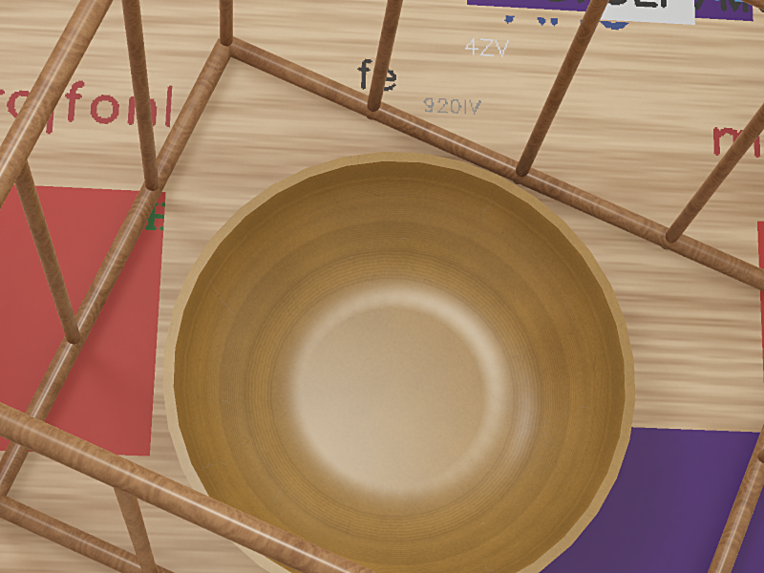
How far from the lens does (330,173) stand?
20.64 inches

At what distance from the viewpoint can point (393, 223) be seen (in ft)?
1.771

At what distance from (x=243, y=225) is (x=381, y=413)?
70mm

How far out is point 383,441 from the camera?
52.9 cm

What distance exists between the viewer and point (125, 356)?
1.751ft

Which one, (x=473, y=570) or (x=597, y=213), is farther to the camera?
(x=597, y=213)

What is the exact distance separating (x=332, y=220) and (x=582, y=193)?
3.14 inches

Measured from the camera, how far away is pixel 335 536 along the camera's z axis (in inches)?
20.25

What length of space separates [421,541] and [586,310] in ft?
0.275

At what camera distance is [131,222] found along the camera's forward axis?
538mm

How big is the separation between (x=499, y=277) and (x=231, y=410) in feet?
0.299

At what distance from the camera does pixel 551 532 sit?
1.658ft

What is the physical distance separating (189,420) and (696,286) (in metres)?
0.166

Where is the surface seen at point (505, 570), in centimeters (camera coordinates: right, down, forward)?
(3.5, 8.0, 49.9)

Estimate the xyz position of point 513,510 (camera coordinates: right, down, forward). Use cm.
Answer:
(3.8, 6.5, 51.9)

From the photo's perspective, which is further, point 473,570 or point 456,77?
point 456,77

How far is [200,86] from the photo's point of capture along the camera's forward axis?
553 mm

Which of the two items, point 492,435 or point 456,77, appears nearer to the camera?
point 492,435

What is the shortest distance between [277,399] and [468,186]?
0.280ft

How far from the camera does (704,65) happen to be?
0.578 meters

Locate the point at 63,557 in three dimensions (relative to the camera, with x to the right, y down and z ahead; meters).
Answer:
(-0.092, 0.079, 0.515)
